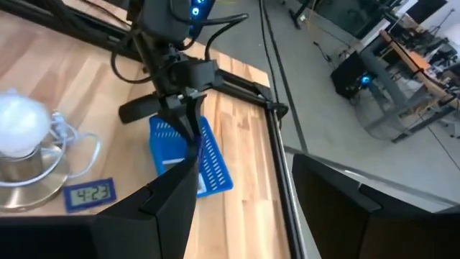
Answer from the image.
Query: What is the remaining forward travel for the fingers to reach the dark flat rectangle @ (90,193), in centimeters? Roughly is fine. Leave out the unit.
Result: 18
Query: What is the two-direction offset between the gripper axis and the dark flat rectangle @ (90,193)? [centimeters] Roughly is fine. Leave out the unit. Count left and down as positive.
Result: [21, 14]
